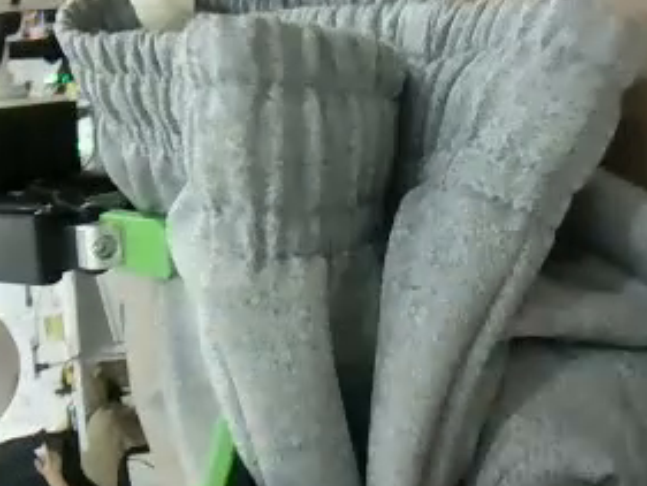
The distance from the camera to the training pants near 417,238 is 11.9cm.
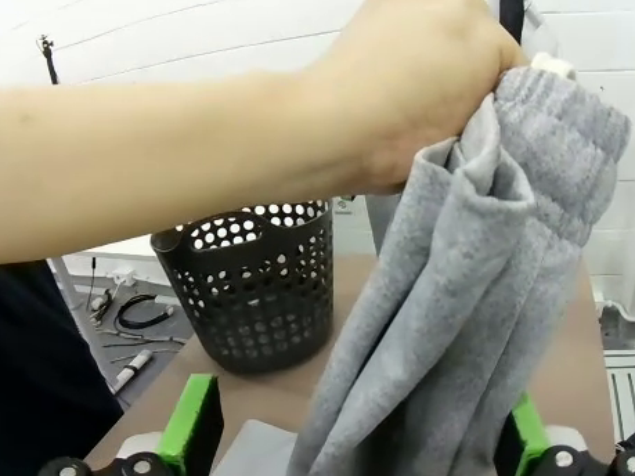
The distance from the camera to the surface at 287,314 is 60.3cm.
